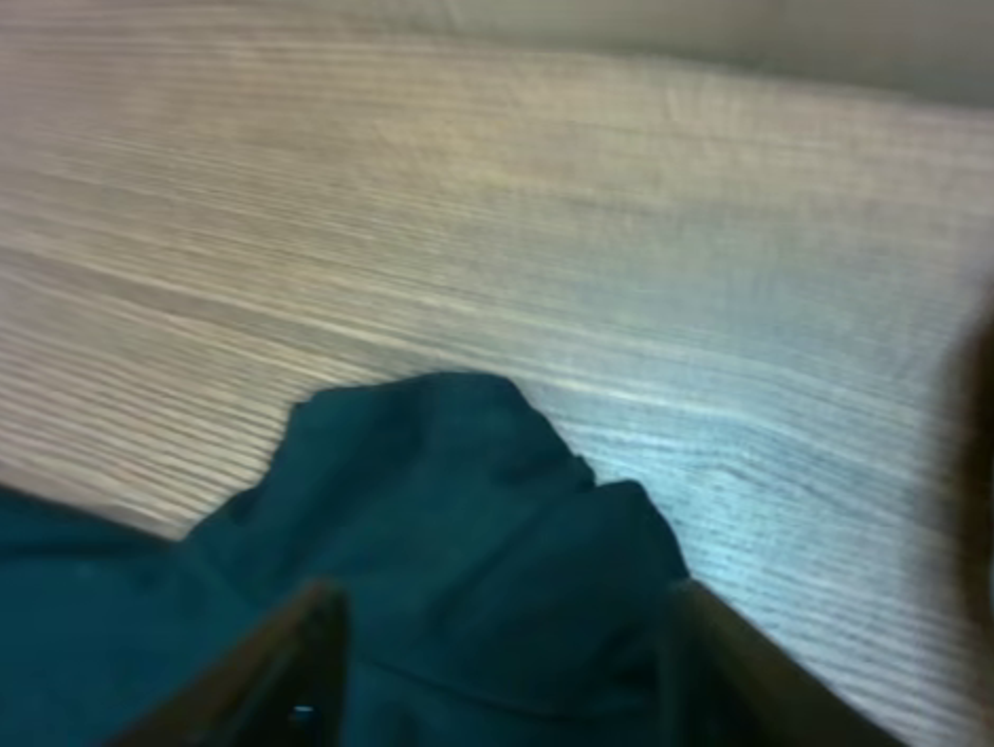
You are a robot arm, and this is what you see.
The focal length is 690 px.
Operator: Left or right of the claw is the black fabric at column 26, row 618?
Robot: Left.
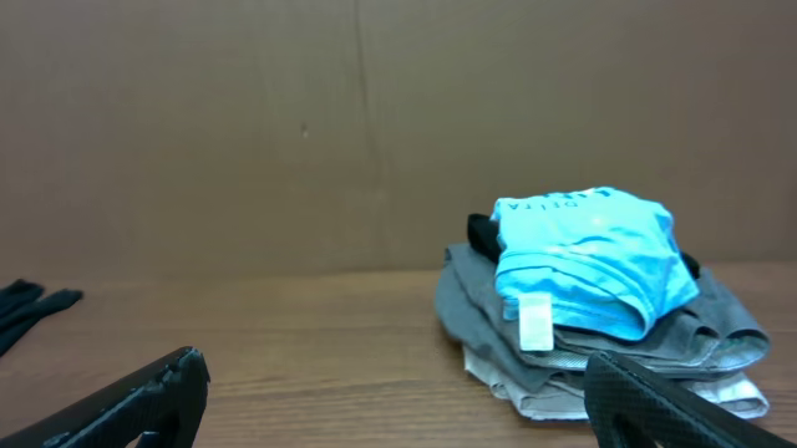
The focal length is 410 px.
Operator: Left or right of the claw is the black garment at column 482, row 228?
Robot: Right.
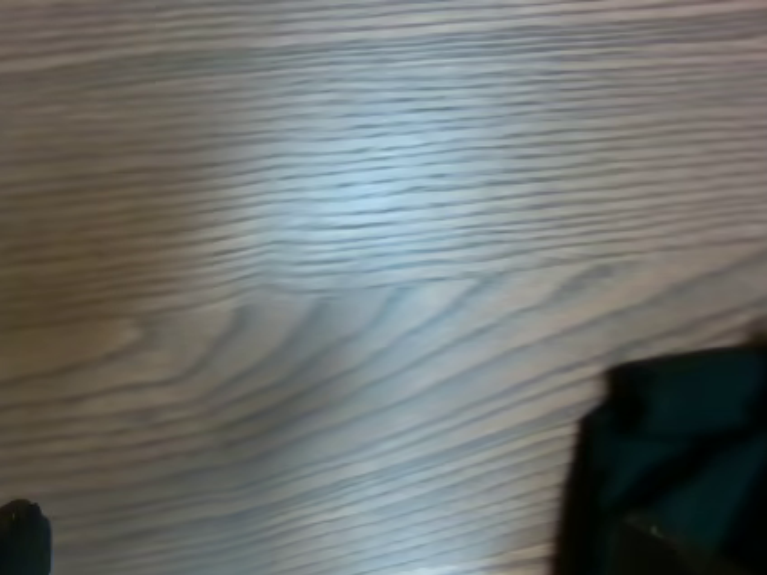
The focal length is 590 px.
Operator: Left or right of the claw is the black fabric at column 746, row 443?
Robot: Right.
